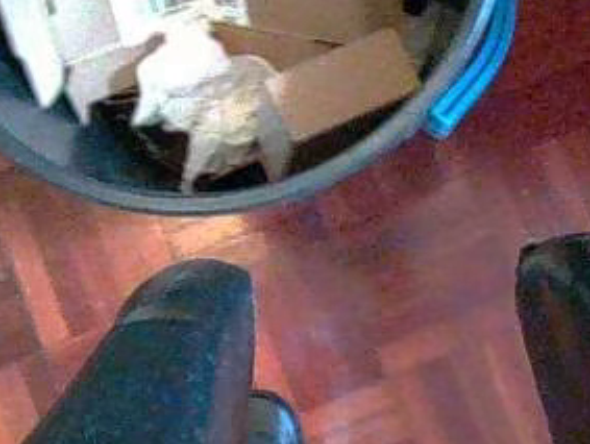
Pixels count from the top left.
Is the distance from the camera to point [455, 44] greater than the distance to point [240, 74]?
Answer:
No.
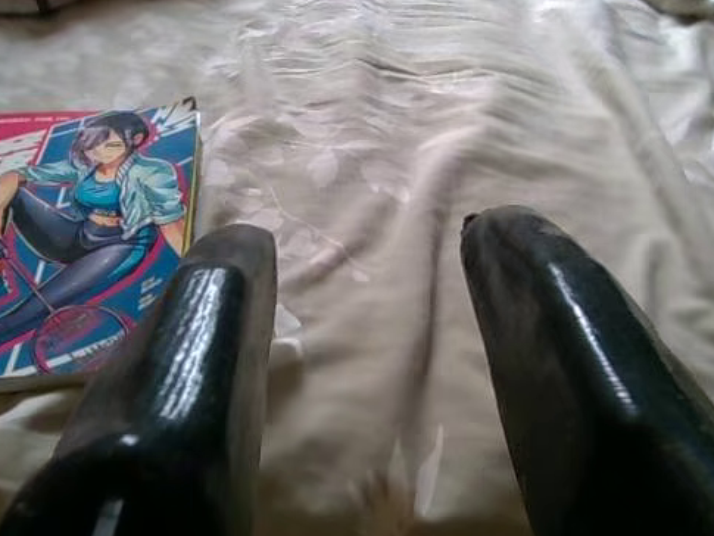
Is the distance from the camera to the magazine at [50, 243] greater than the distance to point [158, 83]?
Answer:
No.
